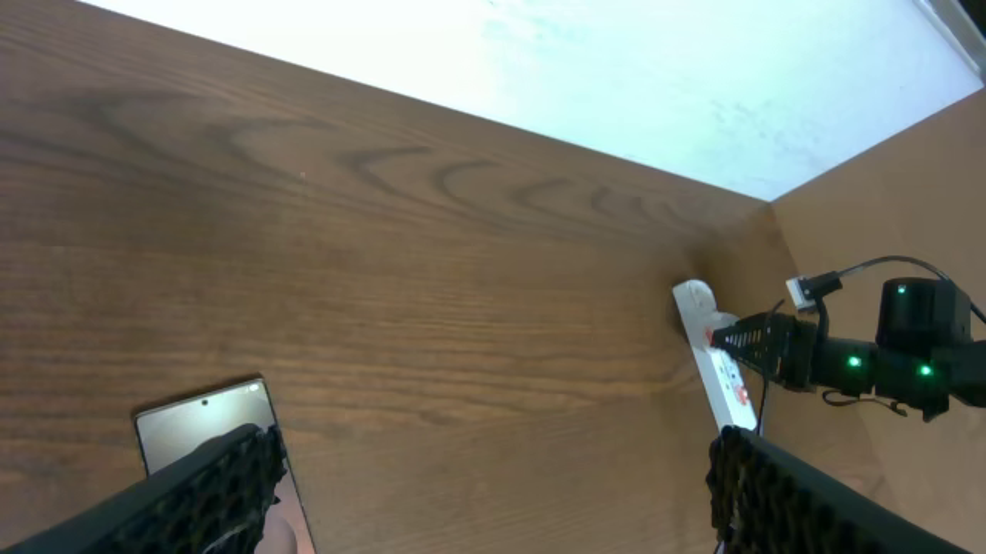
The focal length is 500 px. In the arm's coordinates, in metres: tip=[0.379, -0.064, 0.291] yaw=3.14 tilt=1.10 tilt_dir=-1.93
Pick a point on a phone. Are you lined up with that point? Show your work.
Phone: at (176, 425)
Going straight down, the gripper lands at: (224, 530)
Gap right in the image ≈ -0.044 m
Gap up in the image ≈ 0.057 m
Image right, in the arm's axes = (cos(yaw), sin(yaw)) = (cos(3.14), sin(3.14)) = (-1.000, 0.002)
Image up, in the arm's axes = (-sin(yaw), cos(yaw)) = (-0.002, -1.000)
Move = gap right × image right + gap up × image up = -0.044 × (-1.000, 0.002) + 0.057 × (-0.002, -1.000) = (0.044, -0.057) m
New position = tip + move = (0.379, -0.064) + (0.044, -0.057) = (0.423, -0.121) m
Distance to move = √(0.044² + (-0.057)²) = 0.072 m
Lined up (within 0.02 m)? 0.072 ≥ 0.02, so no
